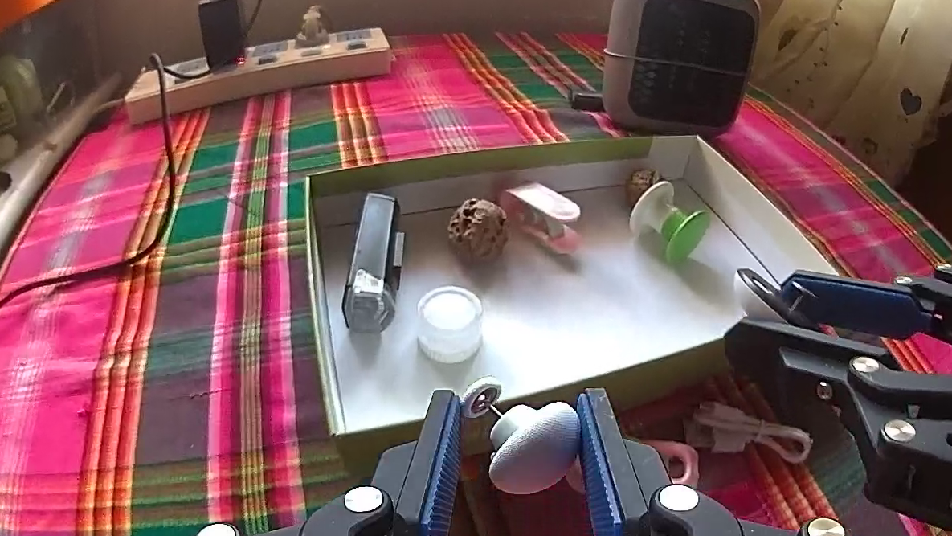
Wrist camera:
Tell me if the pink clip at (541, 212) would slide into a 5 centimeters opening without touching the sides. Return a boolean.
True
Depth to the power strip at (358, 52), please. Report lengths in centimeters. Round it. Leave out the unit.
39
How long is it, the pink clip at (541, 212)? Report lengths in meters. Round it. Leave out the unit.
0.05
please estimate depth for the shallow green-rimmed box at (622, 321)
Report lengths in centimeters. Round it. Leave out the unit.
23
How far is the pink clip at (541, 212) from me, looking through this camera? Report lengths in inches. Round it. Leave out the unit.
9
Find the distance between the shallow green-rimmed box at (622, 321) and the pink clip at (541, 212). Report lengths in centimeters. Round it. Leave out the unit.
7
